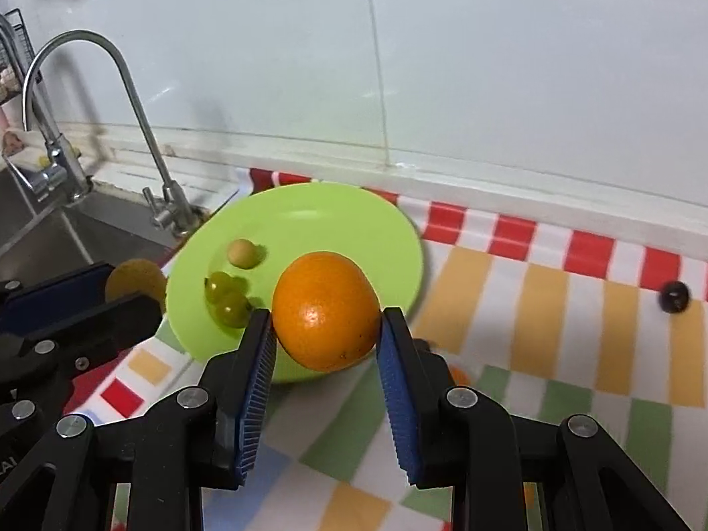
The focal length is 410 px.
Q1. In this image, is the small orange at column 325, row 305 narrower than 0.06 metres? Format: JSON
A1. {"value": true}

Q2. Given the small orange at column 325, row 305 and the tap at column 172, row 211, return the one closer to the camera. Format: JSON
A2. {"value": "small orange"}

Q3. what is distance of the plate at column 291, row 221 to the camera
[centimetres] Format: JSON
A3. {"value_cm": 39.8}

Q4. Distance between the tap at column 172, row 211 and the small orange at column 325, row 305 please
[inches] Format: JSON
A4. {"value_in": 14.7}

